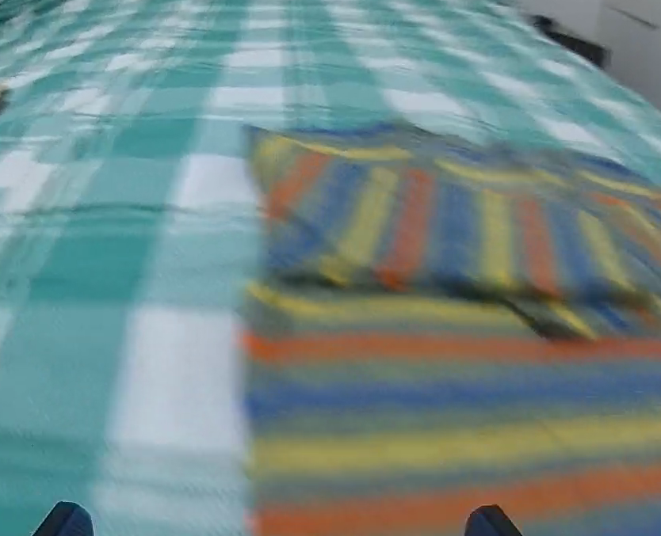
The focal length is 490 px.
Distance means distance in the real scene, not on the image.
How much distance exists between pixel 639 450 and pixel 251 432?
180mm

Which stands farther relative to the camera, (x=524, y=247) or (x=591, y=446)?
(x=524, y=247)

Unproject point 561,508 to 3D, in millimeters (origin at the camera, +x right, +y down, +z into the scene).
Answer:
(95, 89, 162)

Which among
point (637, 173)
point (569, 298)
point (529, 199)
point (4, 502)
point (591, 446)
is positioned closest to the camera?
point (4, 502)

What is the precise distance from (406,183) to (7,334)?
0.27 meters

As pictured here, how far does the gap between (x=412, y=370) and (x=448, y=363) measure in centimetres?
1.9

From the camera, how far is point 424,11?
111.7cm

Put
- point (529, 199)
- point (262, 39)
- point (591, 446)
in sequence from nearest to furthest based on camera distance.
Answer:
point (591, 446), point (529, 199), point (262, 39)

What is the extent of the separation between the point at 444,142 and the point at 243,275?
234mm

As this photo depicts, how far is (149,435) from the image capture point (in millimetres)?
175

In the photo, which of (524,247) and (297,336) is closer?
(297,336)

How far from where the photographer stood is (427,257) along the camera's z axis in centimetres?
27.7

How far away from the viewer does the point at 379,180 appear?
0.34 meters

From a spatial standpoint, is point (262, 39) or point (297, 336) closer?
point (297, 336)

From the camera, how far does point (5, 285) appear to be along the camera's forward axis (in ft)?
0.76

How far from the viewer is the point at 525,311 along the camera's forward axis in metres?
0.25

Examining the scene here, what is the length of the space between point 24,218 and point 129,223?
0.08m

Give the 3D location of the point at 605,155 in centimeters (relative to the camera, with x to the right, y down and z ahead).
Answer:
(29.5, -13.5, 46.1)

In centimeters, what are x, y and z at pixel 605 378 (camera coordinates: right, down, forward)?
(14.3, 4.9, 21.8)

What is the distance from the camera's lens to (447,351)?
0.732ft

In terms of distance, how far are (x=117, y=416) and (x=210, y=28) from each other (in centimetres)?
83.9

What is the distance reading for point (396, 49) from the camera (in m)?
0.72

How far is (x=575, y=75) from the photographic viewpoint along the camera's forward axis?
771 mm
